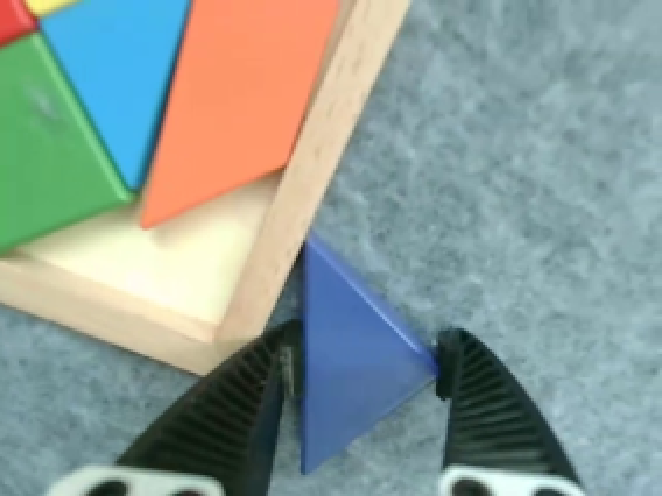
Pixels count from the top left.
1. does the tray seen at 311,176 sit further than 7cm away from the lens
Yep.
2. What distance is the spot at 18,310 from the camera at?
It's roughly 11.6cm from the lens.
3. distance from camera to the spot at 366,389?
11.2cm from the camera.
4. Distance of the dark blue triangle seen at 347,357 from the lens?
10.9cm or so.
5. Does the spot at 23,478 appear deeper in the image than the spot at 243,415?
Yep.
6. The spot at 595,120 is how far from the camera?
About 10.4cm from the camera.
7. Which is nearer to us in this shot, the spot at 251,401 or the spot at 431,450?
The spot at 251,401 is nearer the lens.
